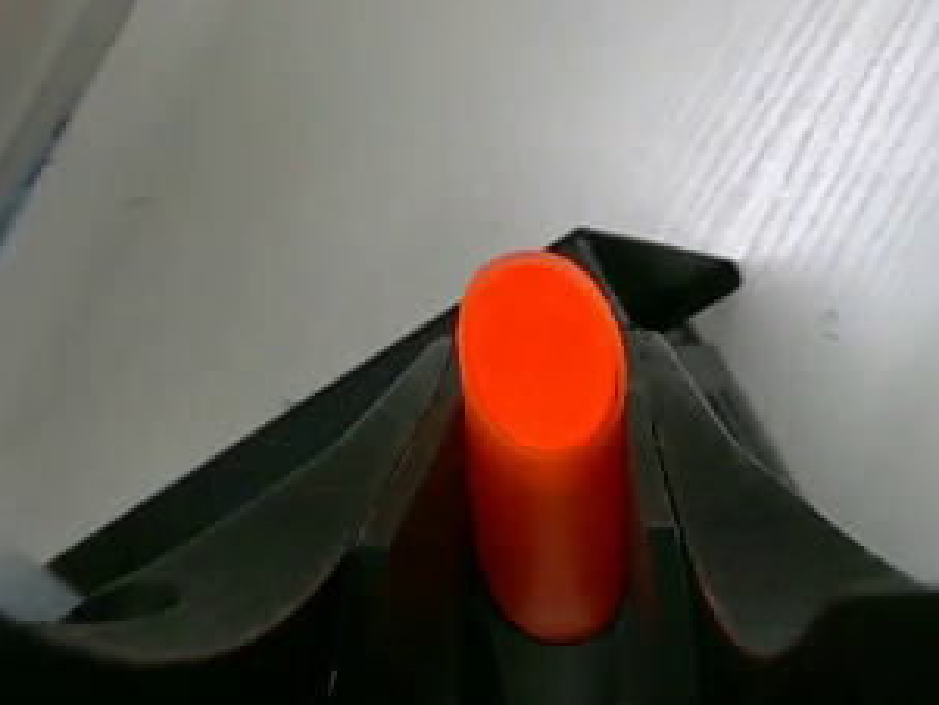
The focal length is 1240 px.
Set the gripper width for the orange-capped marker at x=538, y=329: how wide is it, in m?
0.015
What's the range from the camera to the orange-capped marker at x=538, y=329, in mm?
121
